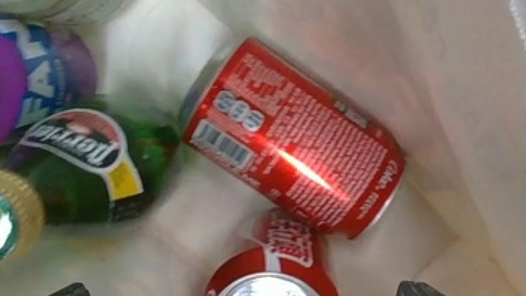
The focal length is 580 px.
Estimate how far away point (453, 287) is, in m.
0.302
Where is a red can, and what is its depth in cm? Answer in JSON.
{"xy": [262, 119], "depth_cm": 28.2}
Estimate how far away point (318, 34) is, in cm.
27.8
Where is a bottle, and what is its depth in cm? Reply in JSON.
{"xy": [94, 164], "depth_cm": 22.6}
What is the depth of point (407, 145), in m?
0.308
